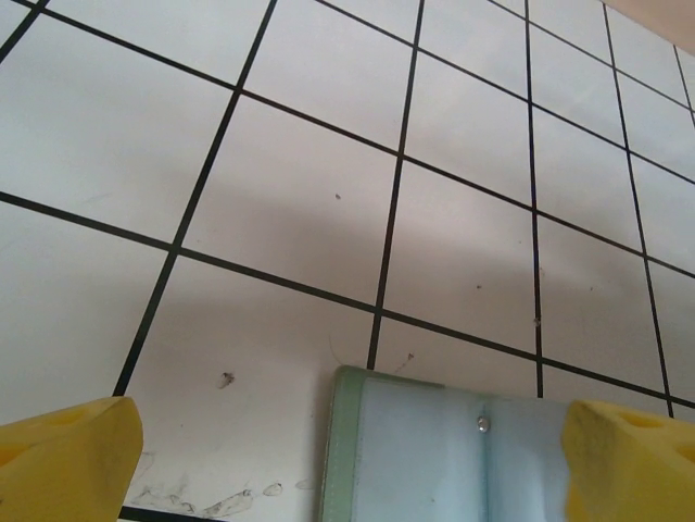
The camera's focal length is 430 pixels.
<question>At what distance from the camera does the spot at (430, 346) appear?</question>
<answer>Around 0.217 metres.</answer>
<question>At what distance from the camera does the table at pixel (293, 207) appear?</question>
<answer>Around 0.218 metres.</answer>
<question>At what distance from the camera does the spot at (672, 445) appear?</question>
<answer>Around 0.069 metres.</answer>
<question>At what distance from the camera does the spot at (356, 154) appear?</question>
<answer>Around 0.245 metres.</answer>
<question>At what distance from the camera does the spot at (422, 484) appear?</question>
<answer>Around 0.189 metres.</answer>
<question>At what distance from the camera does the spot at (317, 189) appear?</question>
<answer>Around 0.227 metres.</answer>
